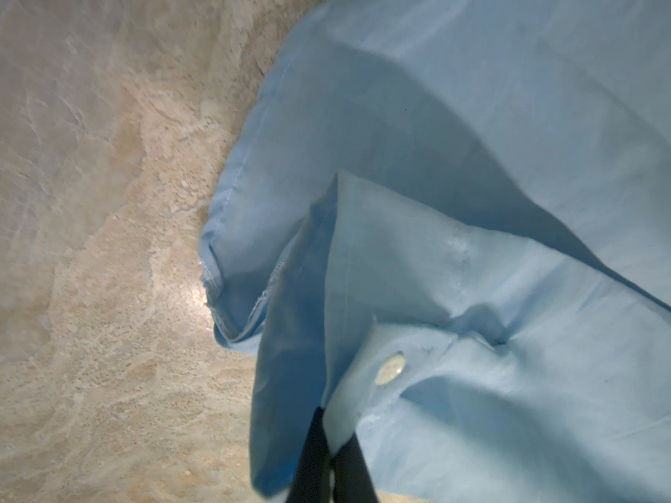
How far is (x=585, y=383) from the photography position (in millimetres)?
187

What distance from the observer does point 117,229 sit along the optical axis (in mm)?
145

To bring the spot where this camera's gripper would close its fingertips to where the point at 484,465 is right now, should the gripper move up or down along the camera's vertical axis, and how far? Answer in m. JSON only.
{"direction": "down", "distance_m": 0.069}

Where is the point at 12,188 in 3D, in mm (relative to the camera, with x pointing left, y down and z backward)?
(157, -29, -132)

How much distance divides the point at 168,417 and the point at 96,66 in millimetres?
196

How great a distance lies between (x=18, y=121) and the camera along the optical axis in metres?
0.12

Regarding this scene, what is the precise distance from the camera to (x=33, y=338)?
0.518ft

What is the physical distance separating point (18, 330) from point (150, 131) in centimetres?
13.6

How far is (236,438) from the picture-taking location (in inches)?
8.02

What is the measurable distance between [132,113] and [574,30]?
0.21 m

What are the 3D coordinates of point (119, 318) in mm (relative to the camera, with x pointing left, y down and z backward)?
(127, 37, -161)

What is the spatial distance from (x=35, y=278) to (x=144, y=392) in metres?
0.09

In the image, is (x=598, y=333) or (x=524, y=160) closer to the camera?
(x=524, y=160)

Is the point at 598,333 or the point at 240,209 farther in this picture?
the point at 598,333

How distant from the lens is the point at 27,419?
0.17 metres

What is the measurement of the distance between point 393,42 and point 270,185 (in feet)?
0.28

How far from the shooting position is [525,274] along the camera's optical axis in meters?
0.15

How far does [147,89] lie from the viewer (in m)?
0.13

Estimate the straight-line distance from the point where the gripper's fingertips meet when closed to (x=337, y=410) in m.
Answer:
0.01

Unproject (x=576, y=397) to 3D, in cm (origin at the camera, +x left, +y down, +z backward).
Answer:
(-15.9, 9.1, -19.0)

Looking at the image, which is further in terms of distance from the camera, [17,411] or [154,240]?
[17,411]

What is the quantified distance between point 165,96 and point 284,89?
0.06 metres

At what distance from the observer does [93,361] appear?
6.62 inches

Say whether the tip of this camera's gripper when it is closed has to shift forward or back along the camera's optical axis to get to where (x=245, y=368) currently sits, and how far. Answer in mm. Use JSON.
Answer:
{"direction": "forward", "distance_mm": 92}

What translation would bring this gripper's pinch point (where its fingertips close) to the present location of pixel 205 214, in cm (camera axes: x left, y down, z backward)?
(6.6, -7.1, -5.5)
